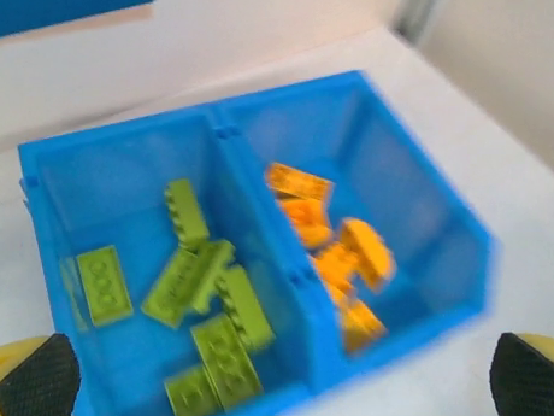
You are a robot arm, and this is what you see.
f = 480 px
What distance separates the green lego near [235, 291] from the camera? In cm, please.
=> Approximately 38.5 centimeters.
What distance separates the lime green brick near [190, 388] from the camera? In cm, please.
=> Approximately 34.5 centimeters.
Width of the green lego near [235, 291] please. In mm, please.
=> About 26 millimeters, judging by the image.
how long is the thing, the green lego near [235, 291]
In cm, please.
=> I make the green lego near [235, 291] about 6.6 centimeters.
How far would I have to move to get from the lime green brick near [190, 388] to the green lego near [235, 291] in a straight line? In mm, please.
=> Straight line: 80 millimeters.
